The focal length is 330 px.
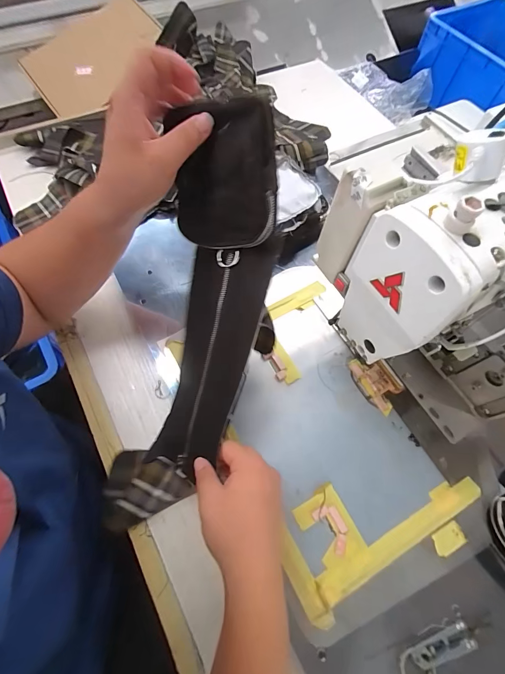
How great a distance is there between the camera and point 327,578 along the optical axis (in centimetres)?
36.4

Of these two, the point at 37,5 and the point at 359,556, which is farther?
the point at 37,5

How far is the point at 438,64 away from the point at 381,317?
122.1cm

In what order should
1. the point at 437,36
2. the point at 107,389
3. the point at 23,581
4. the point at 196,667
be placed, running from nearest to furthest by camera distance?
the point at 23,581 → the point at 196,667 → the point at 107,389 → the point at 437,36

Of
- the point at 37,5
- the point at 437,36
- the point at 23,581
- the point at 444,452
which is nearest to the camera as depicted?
the point at 23,581

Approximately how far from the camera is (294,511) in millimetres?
391

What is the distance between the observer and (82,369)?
0.478 m

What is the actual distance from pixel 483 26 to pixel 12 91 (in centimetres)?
148.2

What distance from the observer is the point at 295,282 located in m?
0.529

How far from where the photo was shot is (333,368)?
0.470 m

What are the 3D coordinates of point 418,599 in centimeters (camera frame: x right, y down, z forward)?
(18.3, 28.9, 36.1)

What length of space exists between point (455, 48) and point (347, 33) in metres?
0.393

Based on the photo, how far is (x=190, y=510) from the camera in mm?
407

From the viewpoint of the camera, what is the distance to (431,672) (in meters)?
0.333

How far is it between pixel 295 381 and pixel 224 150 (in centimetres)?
29.4

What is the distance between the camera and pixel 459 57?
3.324ft

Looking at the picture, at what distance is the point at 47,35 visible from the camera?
0.832 meters

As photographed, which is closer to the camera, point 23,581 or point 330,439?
point 23,581

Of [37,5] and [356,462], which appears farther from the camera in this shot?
[37,5]

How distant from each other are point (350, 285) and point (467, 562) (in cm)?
35.0

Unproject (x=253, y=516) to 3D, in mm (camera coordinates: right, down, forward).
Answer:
(1, 164, 299)

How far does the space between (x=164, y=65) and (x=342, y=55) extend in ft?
4.392

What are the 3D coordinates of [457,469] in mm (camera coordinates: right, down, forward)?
(261, 169, 417)
